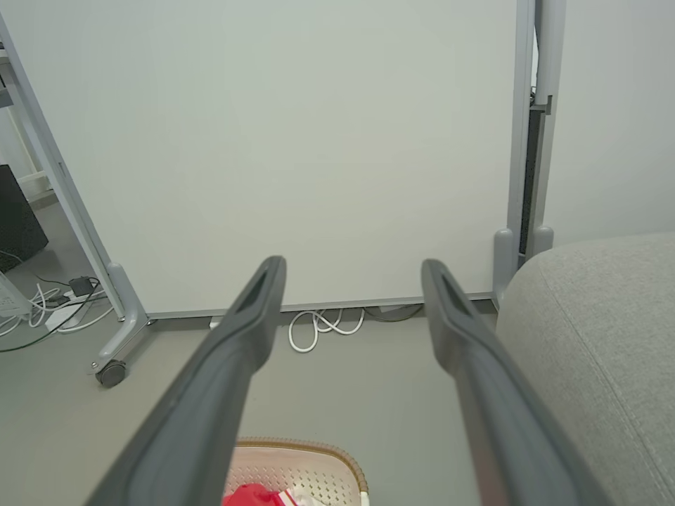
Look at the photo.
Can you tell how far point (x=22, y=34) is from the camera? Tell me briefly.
The photo places point (x=22, y=34) at a depth of 26.2 inches.
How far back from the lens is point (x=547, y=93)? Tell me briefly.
The range from the camera to point (x=547, y=93) is 23.0 inches.
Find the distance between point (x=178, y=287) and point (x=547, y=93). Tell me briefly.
As the crow flies, point (x=178, y=287) to point (x=547, y=93) is 36.8 inches.
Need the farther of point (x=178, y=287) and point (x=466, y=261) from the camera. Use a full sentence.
Depth comparison of point (x=178, y=287) and point (x=466, y=261): the farther is point (x=178, y=287).
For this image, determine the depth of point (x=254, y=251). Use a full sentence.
Seen from the camera, point (x=254, y=251) lies at a depth of 32.6 inches.
